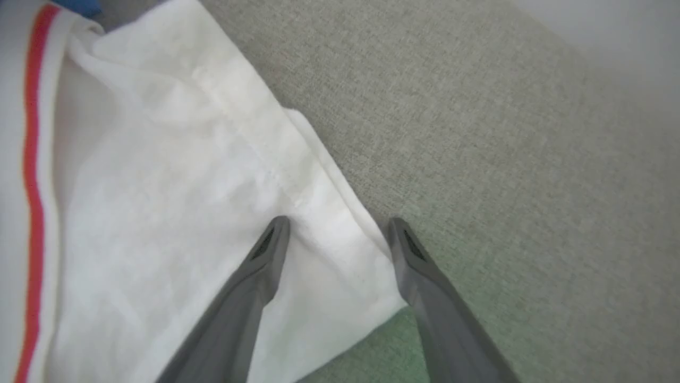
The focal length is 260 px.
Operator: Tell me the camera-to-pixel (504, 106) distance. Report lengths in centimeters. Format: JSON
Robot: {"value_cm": 10.9}
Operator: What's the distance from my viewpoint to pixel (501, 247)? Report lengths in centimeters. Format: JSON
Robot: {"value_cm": 9.9}
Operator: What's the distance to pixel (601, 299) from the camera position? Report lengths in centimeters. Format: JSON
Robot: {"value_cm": 10.3}
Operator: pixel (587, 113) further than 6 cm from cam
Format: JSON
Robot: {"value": true}
